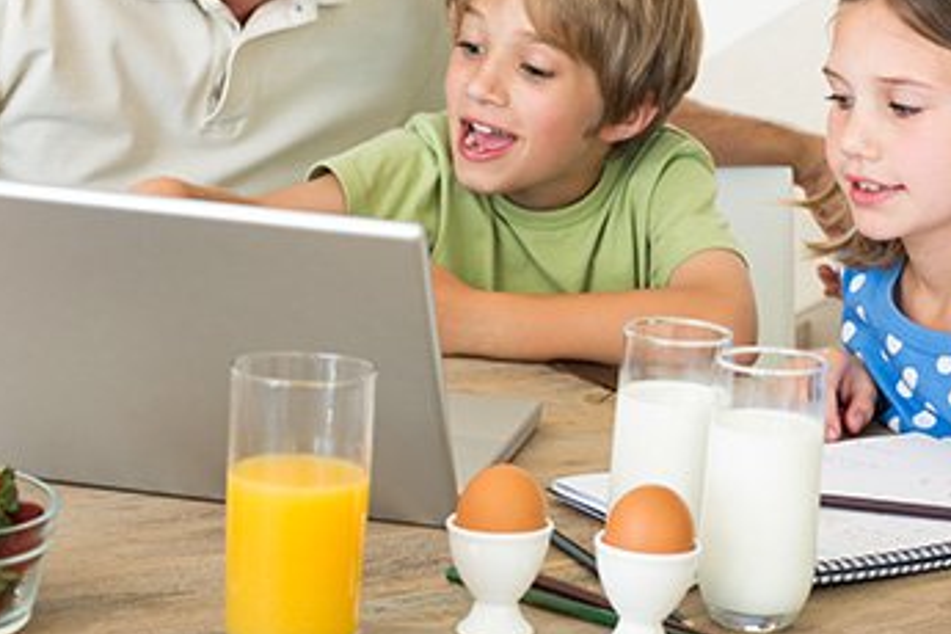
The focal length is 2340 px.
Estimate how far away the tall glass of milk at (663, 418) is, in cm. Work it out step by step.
Opposite edges: (719, 325), (692, 518)
Actual size ≈ 11.5 cm
Size in pixels = sqrt((719 - 692)^2 + (518 - 325)^2) = 195 px
Depth = focal length * actual size / size in pixels = 2340 * 11.5 / 195 = 138.0 cm
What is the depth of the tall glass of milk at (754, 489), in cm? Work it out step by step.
Opposite edges: (775, 348), (751, 633)
Actual size ≈ 15.9 cm
Size in pixels = sqrt((775 - 751)^2 + (633 - 348)^2) = 286 px
Depth = focal length * actual size / size in pixels = 2340 * 15.9 / 286 = 130.1 cm
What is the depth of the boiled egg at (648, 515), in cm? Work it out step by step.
Opposite edges: (603, 528), (695, 528)
Actual size ≈ 4.9 cm
Size in pixels = 695 - 603 = 92 px
Depth = focal length * actual size / size in pixels = 2340 * 4.9 / 92 = 124.6 cm
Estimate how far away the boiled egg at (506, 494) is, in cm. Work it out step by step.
Opposite edges: (452, 519), (549, 519)
Actual size ≈ 5.2 cm
Size in pixels = 549 - 452 = 97 px
Depth = focal length * actual size / size in pixels = 2340 * 5.2 / 97 = 125.4 cm
